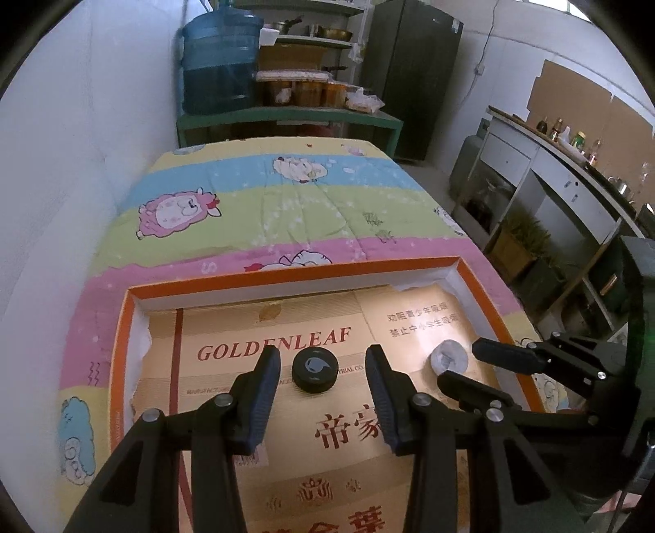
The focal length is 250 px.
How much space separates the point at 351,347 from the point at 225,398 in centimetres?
11.6

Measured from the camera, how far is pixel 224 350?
0.538 ft

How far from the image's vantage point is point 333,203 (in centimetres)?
31.2

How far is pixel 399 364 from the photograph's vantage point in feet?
0.568

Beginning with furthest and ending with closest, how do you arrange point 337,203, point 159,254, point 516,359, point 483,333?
point 337,203
point 159,254
point 483,333
point 516,359

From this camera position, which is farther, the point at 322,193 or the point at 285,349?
the point at 322,193

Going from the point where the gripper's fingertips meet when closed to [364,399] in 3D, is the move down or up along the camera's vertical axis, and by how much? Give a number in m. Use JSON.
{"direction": "down", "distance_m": 0.040}

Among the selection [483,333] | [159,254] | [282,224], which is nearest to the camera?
[483,333]

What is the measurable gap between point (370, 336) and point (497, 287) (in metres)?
0.193

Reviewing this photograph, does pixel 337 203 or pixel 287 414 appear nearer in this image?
pixel 287 414

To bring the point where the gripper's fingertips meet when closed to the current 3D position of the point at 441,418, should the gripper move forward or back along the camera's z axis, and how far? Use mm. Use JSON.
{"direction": "back", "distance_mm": 66}

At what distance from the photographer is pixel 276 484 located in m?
0.110

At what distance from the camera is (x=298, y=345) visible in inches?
6.88

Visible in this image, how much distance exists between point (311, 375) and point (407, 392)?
7.8 cm

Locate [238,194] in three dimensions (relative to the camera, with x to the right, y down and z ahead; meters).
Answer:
(-0.112, -0.119, 0.300)

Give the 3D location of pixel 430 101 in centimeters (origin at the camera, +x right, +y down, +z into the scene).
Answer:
(86.0, -148.2, 148.2)

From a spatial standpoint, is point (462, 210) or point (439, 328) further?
point (462, 210)

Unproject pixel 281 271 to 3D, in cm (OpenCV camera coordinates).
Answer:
(-3.1, -1.0, 18.1)

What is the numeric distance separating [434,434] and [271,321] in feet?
0.482

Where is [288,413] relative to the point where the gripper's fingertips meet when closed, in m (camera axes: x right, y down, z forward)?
(-0.021, 0.043, 0.008)

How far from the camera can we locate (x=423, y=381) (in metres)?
0.165

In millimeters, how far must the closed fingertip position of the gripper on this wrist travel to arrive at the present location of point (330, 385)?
36

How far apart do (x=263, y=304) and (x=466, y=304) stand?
18.8 centimetres

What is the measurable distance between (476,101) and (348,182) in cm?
196.5

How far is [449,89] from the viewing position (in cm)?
144.1

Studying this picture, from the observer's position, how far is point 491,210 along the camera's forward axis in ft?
3.792

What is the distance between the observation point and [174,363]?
0.149m
